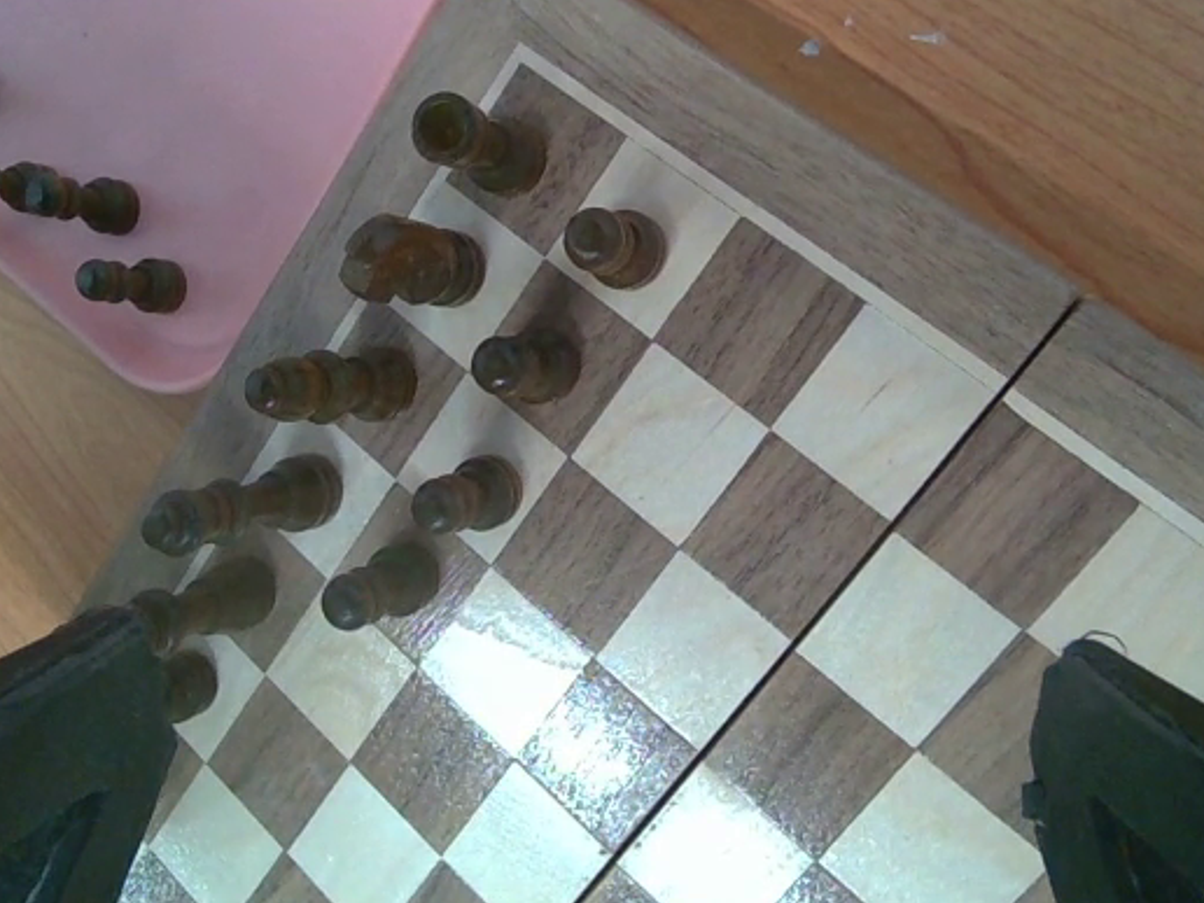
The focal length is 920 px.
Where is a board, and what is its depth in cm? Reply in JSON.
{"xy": [731, 673], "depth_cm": 18.2}
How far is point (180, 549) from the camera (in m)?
0.174
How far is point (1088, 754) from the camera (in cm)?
8.1
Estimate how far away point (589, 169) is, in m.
0.192
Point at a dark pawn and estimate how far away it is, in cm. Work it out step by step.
Location: (395, 584)
Edges: (367, 563), (397, 614)
Span in pixels = √((397 − 367)² + (614 − 563)²) = 59 px
Physical span ≈ 1.3 cm
Depth = focal length × physical span / span in pixels = 920 × 1.3 / 59 = 20.3 cm
